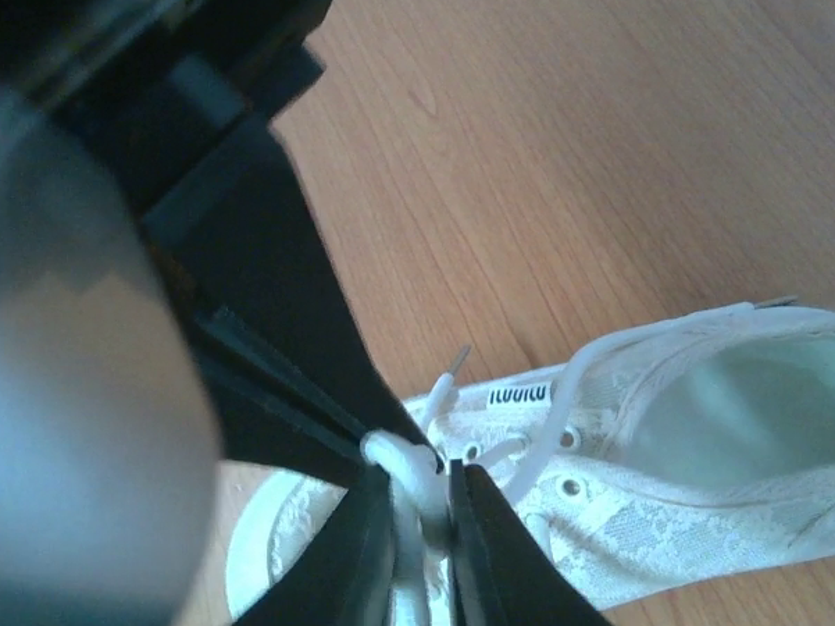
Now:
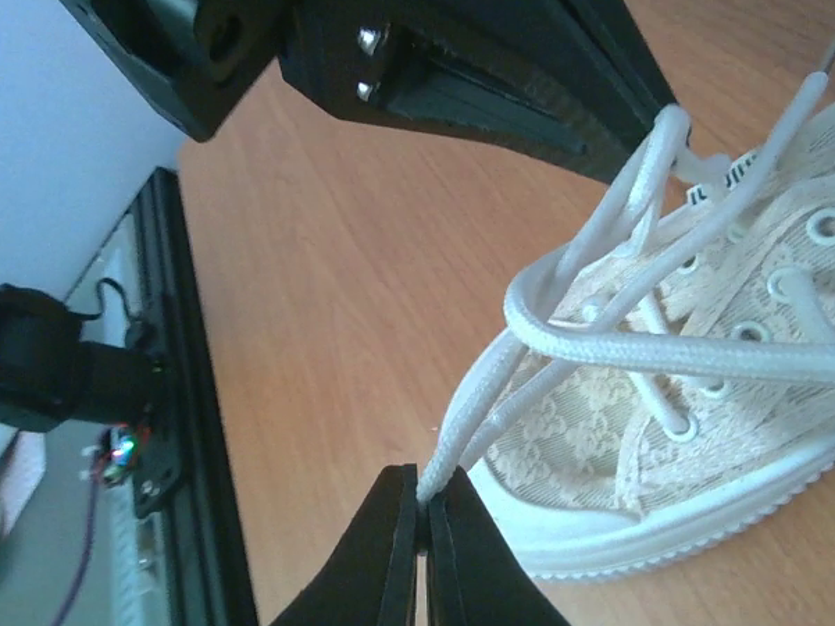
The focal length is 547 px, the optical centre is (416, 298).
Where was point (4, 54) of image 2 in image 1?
out of view
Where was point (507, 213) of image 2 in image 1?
[350, 291]
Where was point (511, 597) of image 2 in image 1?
on the gripper
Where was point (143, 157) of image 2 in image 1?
out of view
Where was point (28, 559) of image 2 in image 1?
out of view
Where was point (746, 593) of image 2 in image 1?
out of view
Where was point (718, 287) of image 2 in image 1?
hidden
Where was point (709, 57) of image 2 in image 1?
[553, 210]
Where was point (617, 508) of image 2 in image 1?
out of view
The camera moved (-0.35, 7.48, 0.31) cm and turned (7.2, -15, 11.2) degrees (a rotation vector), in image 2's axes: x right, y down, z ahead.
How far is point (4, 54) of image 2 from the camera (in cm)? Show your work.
Match in image 1: out of view, so can't triangulate
Estimated depth ≈ 51.7 cm
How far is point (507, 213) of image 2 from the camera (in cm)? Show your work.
Match in image 1: (350, 291)
Lens distortion: small
Without the rotation = (350, 291) rotated by (-7.2, 15, -11.2) degrees = (500, 359)
Parallax in y = 359 − 213 = 146 px
Pixels from centre = 359 − 298 = 61 px
Depth = (focal length × move down − pixels from centre × move ahead) / parallax = (547 × 7.48 − 61 × 0.31) / 146 = (4091.56 − 18.91) / 146 = 4072.65 / 146 = 27.9 cm
